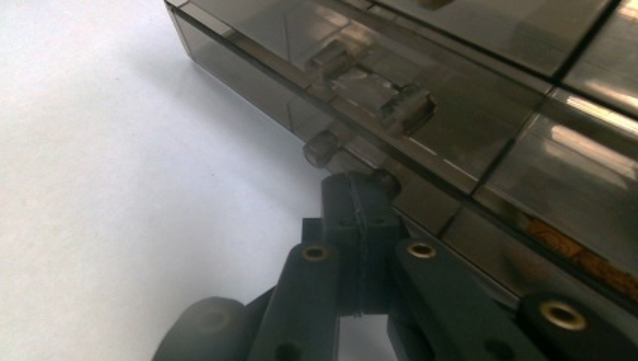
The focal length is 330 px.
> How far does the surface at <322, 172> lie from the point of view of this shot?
13.2 cm
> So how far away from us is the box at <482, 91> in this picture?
6.8 cm
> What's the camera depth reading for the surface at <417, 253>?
6.7 cm
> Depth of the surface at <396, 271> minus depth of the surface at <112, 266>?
-5.0 cm
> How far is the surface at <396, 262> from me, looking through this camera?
6.7 cm
